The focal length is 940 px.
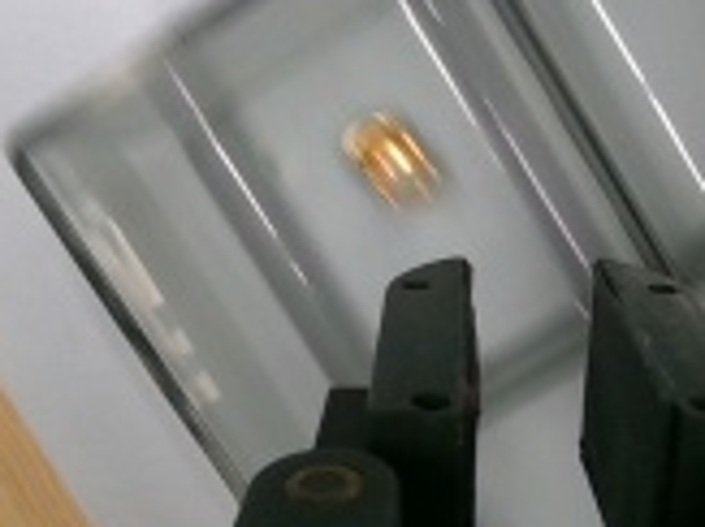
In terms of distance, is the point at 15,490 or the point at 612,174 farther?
the point at 15,490

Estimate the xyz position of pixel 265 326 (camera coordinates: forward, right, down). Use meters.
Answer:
(0.160, -0.014, 0.011)

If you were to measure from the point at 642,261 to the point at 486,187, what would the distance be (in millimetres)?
28

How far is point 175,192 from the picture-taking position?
15.8 centimetres

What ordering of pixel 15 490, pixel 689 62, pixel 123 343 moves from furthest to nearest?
1. pixel 15 490
2. pixel 123 343
3. pixel 689 62

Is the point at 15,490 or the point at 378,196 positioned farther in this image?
the point at 15,490

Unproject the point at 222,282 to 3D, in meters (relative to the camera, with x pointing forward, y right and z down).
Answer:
(0.160, -0.021, 0.003)

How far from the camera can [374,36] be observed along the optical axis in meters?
0.149

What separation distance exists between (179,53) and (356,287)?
4.7 centimetres

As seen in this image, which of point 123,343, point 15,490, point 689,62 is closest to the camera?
point 689,62

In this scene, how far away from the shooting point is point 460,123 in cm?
14.9

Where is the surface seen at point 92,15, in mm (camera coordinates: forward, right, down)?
(156, -41, -39)

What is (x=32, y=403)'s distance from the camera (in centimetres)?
16.9

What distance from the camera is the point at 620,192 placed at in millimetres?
147

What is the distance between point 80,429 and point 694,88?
11.8cm

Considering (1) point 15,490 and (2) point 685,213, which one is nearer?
(2) point 685,213

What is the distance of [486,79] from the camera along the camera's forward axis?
0.148m

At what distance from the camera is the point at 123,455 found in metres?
0.168

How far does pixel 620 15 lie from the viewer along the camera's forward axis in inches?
5.63

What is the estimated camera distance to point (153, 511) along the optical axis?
0.552 ft

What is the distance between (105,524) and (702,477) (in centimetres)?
12.5

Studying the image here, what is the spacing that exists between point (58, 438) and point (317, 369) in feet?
0.158

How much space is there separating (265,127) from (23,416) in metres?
0.067
